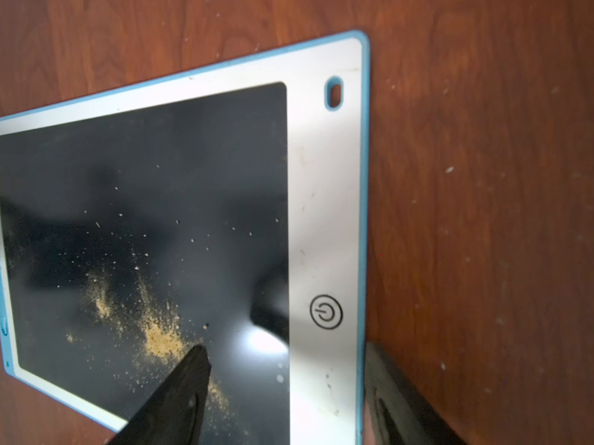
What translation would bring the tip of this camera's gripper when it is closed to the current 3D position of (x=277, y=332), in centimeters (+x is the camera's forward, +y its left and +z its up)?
(0.8, 0.5, 0.7)

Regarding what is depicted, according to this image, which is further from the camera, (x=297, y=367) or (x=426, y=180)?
(x=297, y=367)

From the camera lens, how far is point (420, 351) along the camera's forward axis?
0.09m

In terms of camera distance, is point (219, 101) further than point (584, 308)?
Yes

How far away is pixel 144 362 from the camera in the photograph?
0.14 metres

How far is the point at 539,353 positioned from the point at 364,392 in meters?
0.06

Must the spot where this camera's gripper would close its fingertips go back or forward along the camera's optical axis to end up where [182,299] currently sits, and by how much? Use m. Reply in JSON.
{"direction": "forward", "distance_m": 0.025}

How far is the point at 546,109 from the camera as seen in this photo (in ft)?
0.23

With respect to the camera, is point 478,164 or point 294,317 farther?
point 294,317

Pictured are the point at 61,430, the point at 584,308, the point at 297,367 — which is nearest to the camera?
the point at 584,308

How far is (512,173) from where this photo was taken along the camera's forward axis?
0.246ft

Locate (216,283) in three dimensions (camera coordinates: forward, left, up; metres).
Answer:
(0.113, 0.037, -0.026)

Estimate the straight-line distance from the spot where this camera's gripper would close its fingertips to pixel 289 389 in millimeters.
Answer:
18

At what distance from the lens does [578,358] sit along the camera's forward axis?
0.244 ft

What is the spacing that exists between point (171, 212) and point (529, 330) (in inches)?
5.54

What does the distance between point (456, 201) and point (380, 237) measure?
0.082 feet

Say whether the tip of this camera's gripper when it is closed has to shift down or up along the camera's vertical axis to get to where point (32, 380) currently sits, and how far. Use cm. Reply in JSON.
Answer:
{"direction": "down", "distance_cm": 6.4}

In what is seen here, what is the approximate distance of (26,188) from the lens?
16.1cm

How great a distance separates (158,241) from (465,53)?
0.14 meters

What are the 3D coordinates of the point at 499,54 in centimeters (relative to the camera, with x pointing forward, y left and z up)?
(7.3, -5.8, 4.5)

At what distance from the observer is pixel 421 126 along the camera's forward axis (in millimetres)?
81

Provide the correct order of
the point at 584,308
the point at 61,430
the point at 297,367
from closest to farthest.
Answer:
1. the point at 584,308
2. the point at 297,367
3. the point at 61,430

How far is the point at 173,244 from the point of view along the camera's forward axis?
4.71 inches

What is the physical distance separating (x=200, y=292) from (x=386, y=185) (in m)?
0.09

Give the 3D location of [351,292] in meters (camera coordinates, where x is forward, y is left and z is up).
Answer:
(0.092, -0.020, -0.024)

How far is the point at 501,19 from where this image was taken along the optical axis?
2.83 inches

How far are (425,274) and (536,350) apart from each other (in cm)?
3.5
